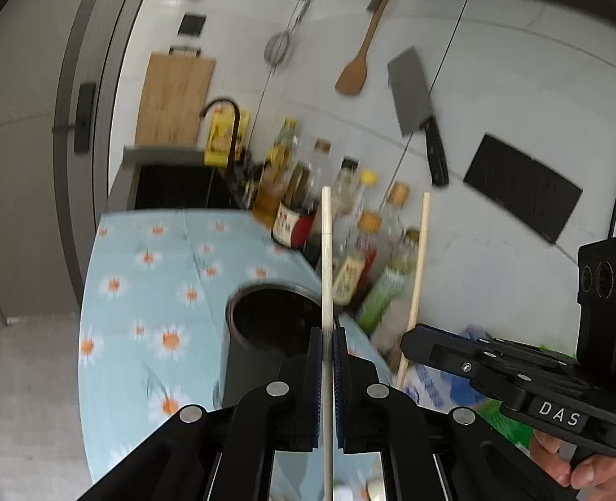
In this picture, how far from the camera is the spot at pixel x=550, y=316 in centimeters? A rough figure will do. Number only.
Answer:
26
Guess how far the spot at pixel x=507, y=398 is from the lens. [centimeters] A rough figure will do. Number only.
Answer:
8
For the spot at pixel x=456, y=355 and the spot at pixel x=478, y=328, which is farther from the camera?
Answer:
spot at pixel x=478, y=328
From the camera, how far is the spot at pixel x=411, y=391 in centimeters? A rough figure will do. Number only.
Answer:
35
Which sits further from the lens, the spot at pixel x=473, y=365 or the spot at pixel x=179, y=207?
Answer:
spot at pixel x=179, y=207
